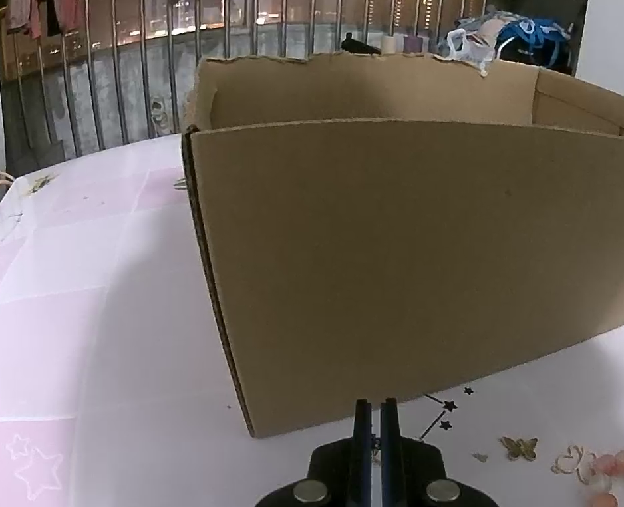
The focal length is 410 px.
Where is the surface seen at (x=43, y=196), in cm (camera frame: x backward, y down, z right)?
(-38.0, -7.3, -29.9)

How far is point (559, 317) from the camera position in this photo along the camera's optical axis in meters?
0.154

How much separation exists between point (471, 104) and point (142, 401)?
0.328m

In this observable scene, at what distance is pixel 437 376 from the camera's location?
0.152 metres

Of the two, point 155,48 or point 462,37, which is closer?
point 462,37

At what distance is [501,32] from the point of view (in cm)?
143.0

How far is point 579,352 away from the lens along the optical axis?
0.171 meters

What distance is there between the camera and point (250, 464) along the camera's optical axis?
13.5cm

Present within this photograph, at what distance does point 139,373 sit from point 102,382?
20mm

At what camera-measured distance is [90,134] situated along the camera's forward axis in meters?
2.014

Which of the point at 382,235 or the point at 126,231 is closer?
the point at 382,235

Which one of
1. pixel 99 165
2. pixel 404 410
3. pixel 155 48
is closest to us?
pixel 404 410

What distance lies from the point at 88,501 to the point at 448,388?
0.516ft

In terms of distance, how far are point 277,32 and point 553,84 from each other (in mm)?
2053

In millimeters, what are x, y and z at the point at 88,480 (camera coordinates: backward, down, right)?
(-127, 84, -94)

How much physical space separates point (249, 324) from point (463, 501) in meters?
0.073

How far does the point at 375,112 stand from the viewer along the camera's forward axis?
31.0 cm

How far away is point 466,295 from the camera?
0.129 m

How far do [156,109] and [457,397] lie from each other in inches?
90.26

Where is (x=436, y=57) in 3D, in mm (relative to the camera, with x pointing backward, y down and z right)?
(-295, -162, 93)

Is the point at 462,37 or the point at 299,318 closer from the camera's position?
the point at 299,318

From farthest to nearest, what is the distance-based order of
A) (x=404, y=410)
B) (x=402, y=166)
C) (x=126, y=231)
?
1. (x=126, y=231)
2. (x=404, y=410)
3. (x=402, y=166)

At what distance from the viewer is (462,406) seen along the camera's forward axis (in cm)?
15.2
